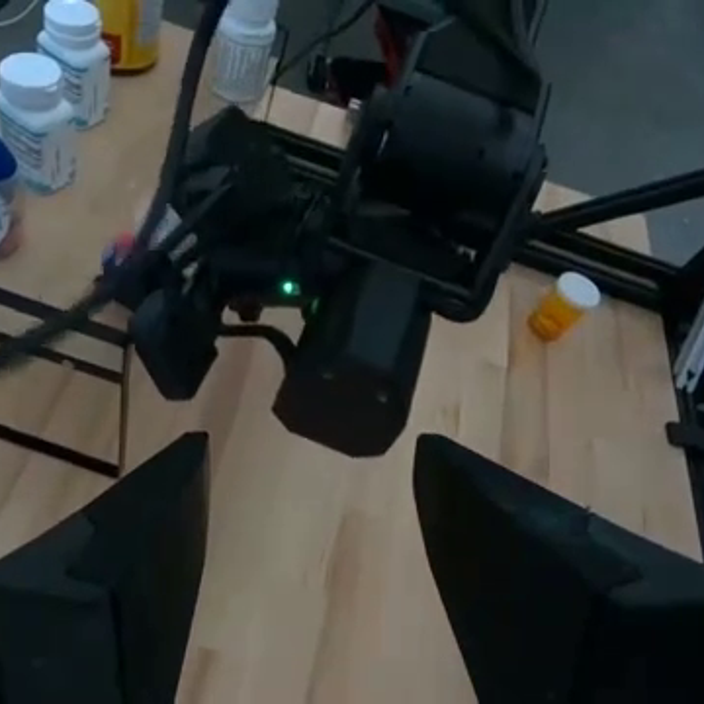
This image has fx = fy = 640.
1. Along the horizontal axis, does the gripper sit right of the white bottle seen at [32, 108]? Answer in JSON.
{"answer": true}
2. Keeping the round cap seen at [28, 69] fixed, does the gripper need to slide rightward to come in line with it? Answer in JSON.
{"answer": false}
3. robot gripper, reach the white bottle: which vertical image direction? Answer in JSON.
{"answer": "up"}
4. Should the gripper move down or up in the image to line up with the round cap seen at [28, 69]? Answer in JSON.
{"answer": "up"}
